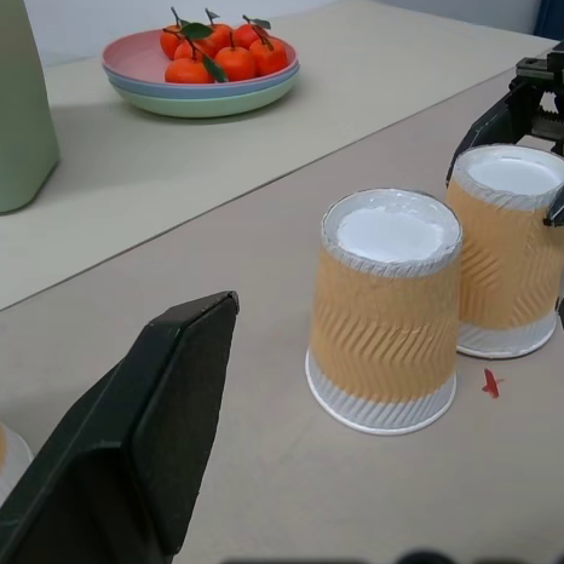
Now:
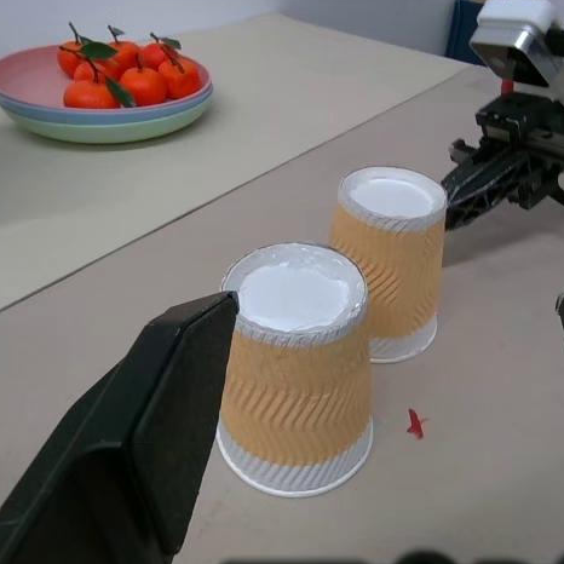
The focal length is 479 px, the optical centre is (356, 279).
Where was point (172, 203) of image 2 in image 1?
[260, 171]
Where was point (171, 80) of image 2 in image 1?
[260, 58]
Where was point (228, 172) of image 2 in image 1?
[312, 143]
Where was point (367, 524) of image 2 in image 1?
[446, 464]
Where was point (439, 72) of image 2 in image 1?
[528, 49]
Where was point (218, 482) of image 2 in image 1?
[304, 413]
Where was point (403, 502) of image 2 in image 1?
[482, 448]
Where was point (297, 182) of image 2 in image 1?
[378, 153]
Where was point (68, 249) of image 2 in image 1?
[168, 208]
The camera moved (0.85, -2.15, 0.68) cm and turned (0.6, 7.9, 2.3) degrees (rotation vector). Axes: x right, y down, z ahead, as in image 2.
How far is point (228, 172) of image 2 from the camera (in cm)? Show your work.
Same point in image 1: (312, 143)
Lens distortion: small
Without the rotation = (312, 143) rotated by (-0.6, -7.9, -2.3) degrees = (239, 149)
Parallax in y = 149 − 172 = -23 px
Pixels from centre = 149 − 279 = -130 px
Depth = (focal length × move down − pixels from centre × move ahead) ÷ parallax = (479 × (-2.15) − (-130) × 0.68) ÷ (-23) = (-1029.85 − (-88.4)) ÷ (-23) = -941.45 ÷ (-23) = 40.9 cm
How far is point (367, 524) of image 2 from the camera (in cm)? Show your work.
Same point in image 1: (446, 464)
Lens distortion: small
Without the rotation = (446, 464) rotated by (-0.6, -7.9, -2.3) degrees = (386, 464)
Parallax in y = 464 − 524 = -60 px
Pixels from centre = 464 − 279 = 185 px
Depth = (focal length × move down − pixels from centre × move ahead) ÷ parallax = (479 × (-2.15) − 185 × 0.68) ÷ (-60) = (-1029.85 − 125.8) ÷ (-60) = -1155.65 ÷ (-60) = 19.3 cm
